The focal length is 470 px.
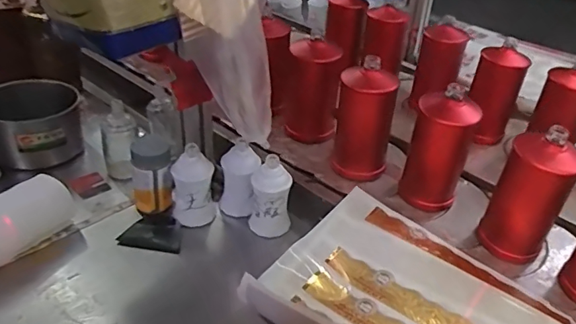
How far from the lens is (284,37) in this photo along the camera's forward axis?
825 millimetres

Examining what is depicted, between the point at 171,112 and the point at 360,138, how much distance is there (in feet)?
1.01

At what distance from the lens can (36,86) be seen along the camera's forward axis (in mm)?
833

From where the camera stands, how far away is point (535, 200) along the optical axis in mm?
576

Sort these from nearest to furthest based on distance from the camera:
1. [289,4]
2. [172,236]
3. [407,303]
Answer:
[407,303]
[172,236]
[289,4]

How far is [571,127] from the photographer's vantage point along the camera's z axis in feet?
2.50

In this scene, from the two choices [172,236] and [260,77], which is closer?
[260,77]

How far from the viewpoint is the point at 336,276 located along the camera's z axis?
0.55 m

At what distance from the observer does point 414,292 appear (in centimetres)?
54.8

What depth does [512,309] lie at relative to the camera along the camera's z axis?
502 millimetres

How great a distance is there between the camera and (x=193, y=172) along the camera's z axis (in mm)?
657

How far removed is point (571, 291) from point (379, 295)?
267 mm

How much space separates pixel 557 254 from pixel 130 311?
57.3 centimetres

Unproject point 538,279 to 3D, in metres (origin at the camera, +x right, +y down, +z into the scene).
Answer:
(0.336, 0.158, 0.603)

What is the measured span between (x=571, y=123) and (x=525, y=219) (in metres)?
0.28

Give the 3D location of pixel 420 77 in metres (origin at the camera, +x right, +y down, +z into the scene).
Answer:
(0.277, -0.175, 0.957)

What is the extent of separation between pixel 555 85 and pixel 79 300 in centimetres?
77.7

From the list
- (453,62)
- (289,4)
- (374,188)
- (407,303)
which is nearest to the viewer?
(407,303)

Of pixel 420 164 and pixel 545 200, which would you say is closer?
pixel 545 200

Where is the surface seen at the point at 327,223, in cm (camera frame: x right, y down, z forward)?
(5.2, 8.0, 61.0)

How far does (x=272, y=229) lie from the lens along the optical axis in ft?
2.29

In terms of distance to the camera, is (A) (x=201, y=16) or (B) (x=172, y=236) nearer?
(A) (x=201, y=16)

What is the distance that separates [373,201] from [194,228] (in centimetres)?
26.1
